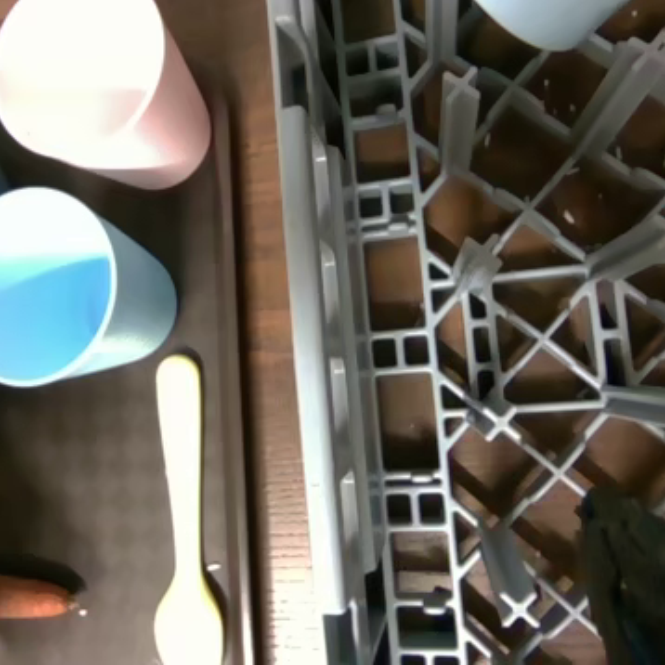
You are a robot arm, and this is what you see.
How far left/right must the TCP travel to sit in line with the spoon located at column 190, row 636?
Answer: left 3.8 centimetres
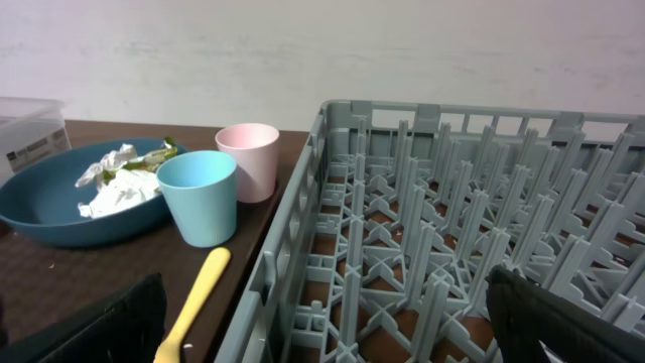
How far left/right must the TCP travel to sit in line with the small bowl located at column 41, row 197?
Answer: left 33.7 centimetres
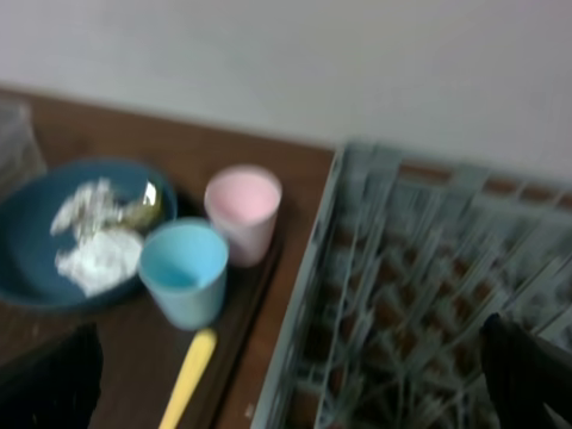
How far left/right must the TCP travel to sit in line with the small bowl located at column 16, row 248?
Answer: left 29.3 centimetres
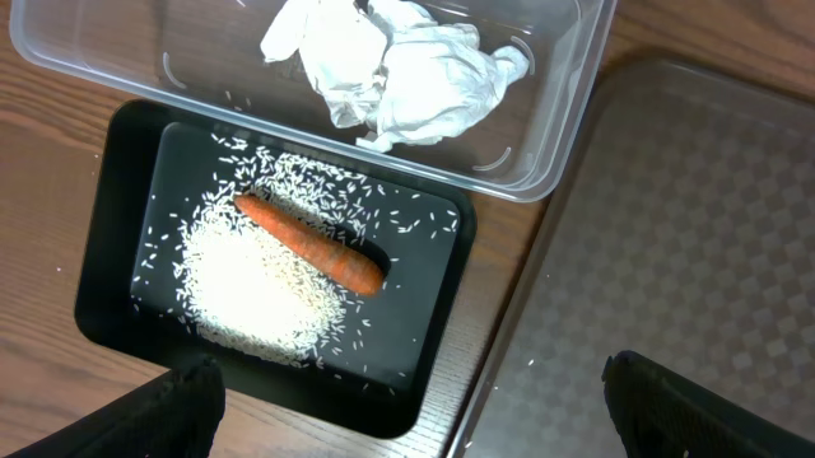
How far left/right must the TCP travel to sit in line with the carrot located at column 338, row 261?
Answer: left 5.2 centimetres
